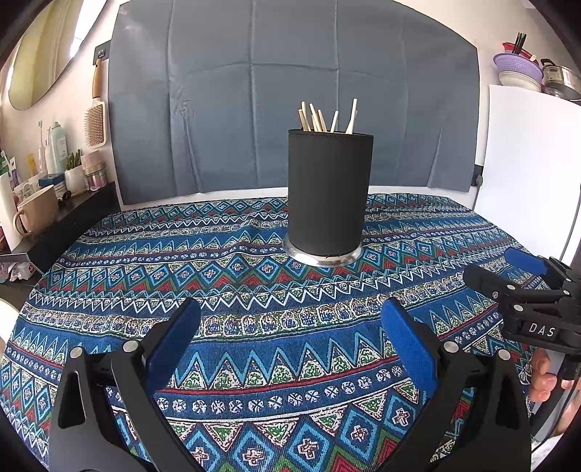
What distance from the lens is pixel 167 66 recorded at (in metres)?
0.347

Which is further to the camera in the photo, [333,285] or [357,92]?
[357,92]

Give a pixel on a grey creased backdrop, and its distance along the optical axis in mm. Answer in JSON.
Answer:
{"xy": [291, 91], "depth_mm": 433}

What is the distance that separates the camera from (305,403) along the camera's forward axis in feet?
0.431

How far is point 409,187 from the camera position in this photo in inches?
23.97

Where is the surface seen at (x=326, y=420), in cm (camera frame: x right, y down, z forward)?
(2.6, 13.1, 11.7)

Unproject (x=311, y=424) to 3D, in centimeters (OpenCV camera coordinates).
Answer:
(1.5, 13.2, 11.5)

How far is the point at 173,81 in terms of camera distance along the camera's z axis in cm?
37.1

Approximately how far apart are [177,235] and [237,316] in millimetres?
209

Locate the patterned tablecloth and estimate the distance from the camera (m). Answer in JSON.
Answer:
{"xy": [254, 291], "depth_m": 0.241}

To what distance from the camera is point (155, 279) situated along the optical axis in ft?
0.800

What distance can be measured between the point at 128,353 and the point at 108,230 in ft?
1.456

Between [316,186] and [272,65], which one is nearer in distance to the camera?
[316,186]

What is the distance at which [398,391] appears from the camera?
0.132 metres

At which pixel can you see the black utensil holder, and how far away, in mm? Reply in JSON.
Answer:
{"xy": [329, 192], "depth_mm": 244}

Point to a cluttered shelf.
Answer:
[55,214]

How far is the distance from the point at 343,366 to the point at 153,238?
0.343 meters

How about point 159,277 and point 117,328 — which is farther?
point 159,277

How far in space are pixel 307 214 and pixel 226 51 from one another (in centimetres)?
43.3

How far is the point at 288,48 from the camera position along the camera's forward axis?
0.379 metres

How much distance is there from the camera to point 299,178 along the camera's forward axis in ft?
0.833
